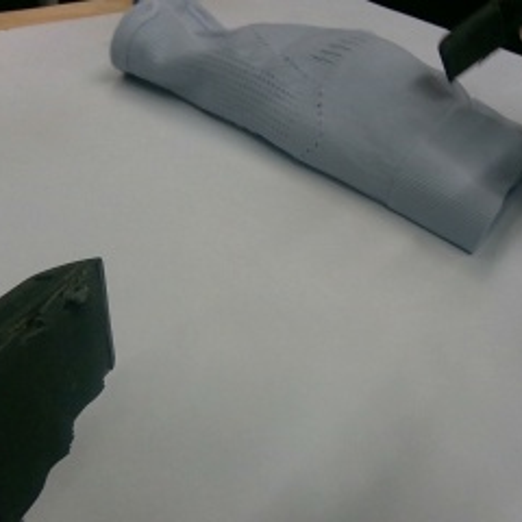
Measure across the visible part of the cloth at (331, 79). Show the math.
Actual size: about 9.0 cm
Edges: (291, 158), (357, 30)
Apparent size = sqrt((357 - 291)^2 + (158 - 30)^2) = 144 px
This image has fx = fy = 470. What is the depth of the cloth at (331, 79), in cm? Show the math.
Depth = focal length * actual size / apparent size = 470 * 9.0 / 144 = 29.4 cm
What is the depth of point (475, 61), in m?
0.27
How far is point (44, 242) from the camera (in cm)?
21.2
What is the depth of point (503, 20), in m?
0.26
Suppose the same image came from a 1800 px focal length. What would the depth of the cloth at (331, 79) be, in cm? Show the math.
Depth = focal length * actual size / apparent size = 1800 * 9.0 / 144 = 112.5 cm
